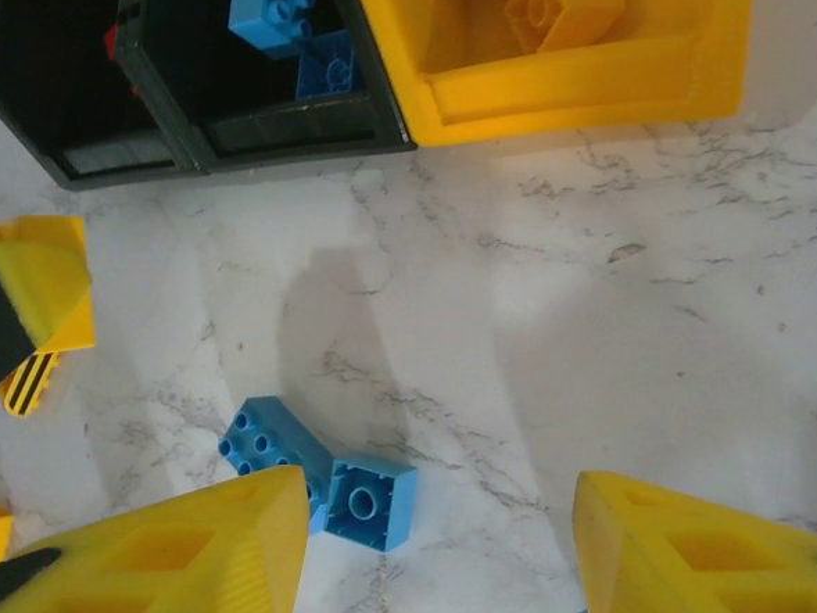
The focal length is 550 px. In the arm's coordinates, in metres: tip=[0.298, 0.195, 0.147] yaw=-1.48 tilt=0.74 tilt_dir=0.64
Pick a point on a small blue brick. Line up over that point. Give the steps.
Small blue brick: at (366, 501)
Spot straight below the gripper: (590, 434)
Error right in the image ≈ -0.091 m
Error up in the image ≈ -0.030 m
Image right, in the arm's axes = (cos(yaw), sin(yaw)) = (cos(-1.48), sin(-1.48)) = (0.091, -0.996)
Image up, in the arm's axes = (-sin(yaw), cos(yaw)) = (0.996, 0.091)
Move = error right × image right + error up × image up = -0.091 × (0.091, -0.996) + (-0.030) × (0.996, 0.091) = (-0.038, 0.088) m
Target = tip + move = (0.298, 0.195) + (-0.038, 0.088) = (0.260, 0.283) m
Distance to move = √((-0.038)² + 0.088²) = 0.096 m
Lined up already (within 0.02 m)? 0.096 ≥ 0.02, so no
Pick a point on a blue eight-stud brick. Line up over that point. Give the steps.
Blue eight-stud brick: at (269, 445)
Spot straight below the gripper: (590, 434)
Error right in the image ≈ -0.138 m
Error up in the image ≈ -0.008 m
Image right, in the arm's axes = (cos(yaw), sin(yaw)) = (cos(-1.48), sin(-1.48)) = (0.091, -0.996)
Image up, in the arm's axes = (-sin(yaw), cos(yaw)) = (0.996, 0.091)
Move = error right × image right + error up × image up = -0.138 × (0.091, -0.996) + (-0.008) × (0.996, 0.091) = (-0.021, 0.137) m
Target = tip + move = (0.298, 0.195) + (-0.021, 0.137) = (0.277, 0.332) m
Distance to move = √((-0.021)² + 0.137²) = 0.139 m
Lined up already (within 0.02 m)? 0.139 ≥ 0.02, so no
